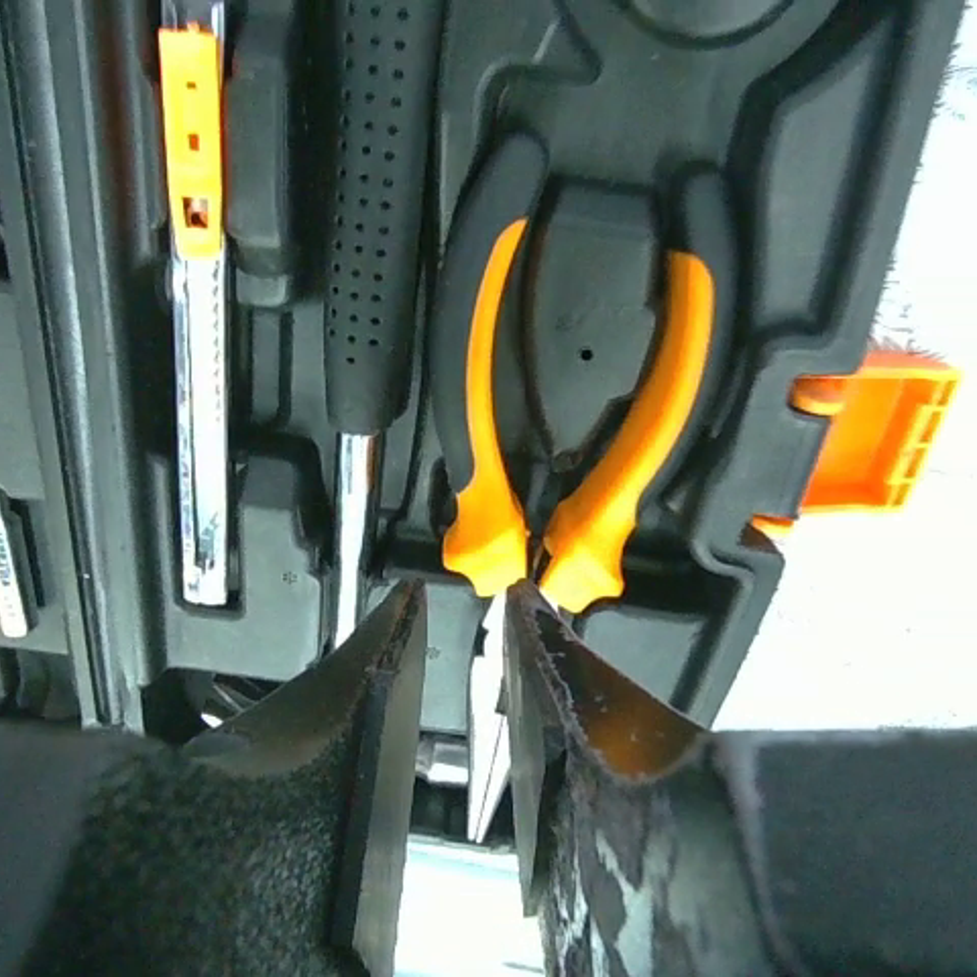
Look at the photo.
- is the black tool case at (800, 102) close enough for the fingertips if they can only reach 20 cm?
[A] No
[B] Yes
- B
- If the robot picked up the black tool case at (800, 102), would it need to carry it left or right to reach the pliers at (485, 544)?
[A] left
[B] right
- A
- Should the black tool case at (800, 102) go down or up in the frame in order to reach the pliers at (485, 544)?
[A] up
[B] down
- B
